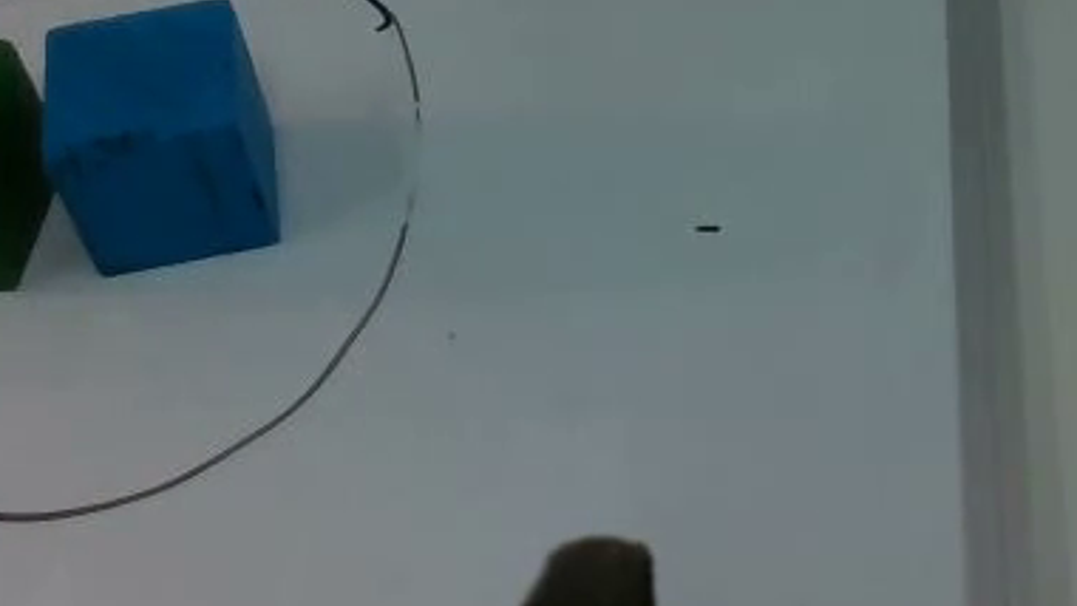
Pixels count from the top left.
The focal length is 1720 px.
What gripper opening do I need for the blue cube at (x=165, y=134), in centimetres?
6.0

